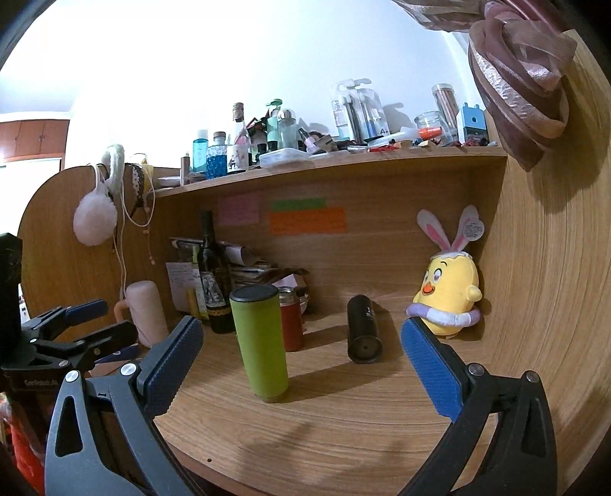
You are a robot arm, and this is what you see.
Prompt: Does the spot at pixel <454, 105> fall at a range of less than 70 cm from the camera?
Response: yes

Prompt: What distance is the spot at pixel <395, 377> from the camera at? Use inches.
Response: 13.2 in

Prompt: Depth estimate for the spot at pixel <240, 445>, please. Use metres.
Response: 0.222 m

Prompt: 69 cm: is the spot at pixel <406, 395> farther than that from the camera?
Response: no

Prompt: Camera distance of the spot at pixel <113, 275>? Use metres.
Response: 0.426 m

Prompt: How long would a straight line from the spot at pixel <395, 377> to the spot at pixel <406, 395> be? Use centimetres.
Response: 4.8 cm

